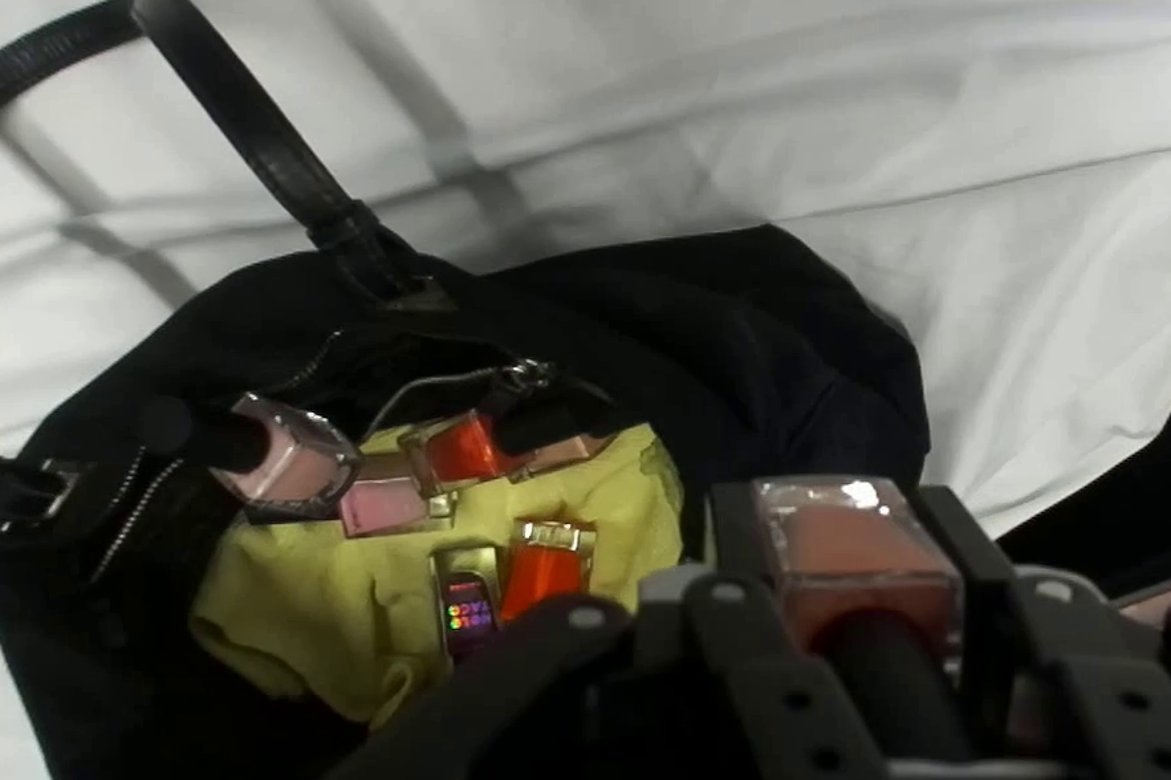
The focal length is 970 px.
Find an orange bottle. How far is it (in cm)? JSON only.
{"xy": [549, 572], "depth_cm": 40.2}
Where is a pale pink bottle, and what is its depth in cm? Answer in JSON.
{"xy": [292, 463], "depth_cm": 30.2}
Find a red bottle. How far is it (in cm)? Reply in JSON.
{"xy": [466, 450], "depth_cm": 35.1}
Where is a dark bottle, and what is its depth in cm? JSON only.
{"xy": [470, 602], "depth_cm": 40.9}
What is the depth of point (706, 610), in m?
0.123
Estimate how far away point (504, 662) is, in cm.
11.0
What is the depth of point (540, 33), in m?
0.357
